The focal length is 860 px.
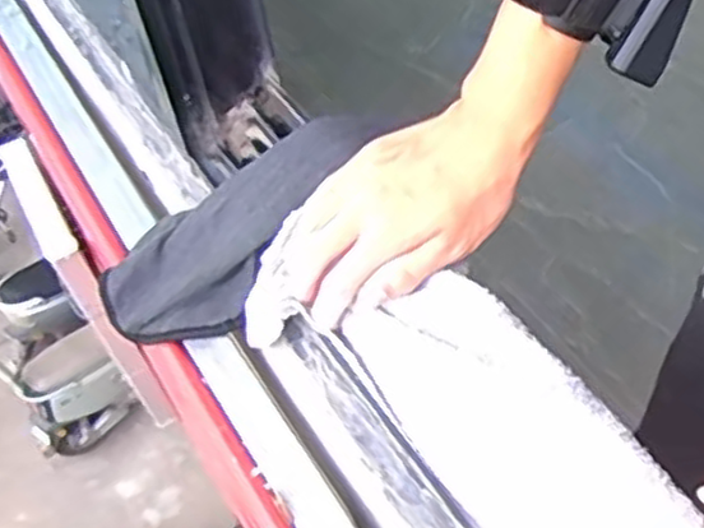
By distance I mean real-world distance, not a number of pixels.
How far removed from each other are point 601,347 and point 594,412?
1023 millimetres

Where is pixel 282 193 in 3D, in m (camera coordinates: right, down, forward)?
(-0.044, -0.045, 0.557)

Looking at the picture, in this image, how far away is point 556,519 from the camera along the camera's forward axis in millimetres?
411

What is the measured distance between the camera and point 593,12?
1.394 feet

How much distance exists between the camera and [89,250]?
4.744 ft

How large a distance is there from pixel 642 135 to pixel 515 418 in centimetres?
126.2

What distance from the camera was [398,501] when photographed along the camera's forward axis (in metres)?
0.473

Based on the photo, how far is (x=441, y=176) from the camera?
48.0 centimetres

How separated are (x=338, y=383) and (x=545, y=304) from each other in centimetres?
99.3

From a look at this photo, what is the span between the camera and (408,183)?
487 mm

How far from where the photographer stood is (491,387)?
17.37 inches

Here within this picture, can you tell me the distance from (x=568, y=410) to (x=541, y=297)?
1.059 metres

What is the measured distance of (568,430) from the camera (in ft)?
1.382

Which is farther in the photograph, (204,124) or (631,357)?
(631,357)

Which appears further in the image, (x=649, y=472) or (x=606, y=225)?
(x=606, y=225)

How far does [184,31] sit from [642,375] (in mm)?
1012

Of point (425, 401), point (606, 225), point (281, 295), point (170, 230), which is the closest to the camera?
point (425, 401)

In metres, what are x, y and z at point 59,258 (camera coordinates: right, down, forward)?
(-0.465, -0.009, 1.422)

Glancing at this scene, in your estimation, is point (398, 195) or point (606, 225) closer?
point (398, 195)

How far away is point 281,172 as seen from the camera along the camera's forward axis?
0.564m

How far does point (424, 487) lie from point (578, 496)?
0.091m

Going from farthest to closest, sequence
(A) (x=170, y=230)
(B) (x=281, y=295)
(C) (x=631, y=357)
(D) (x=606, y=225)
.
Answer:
(D) (x=606, y=225) > (C) (x=631, y=357) > (A) (x=170, y=230) > (B) (x=281, y=295)

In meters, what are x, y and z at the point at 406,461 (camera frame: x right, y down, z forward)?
(0.030, 0.108, 0.472)
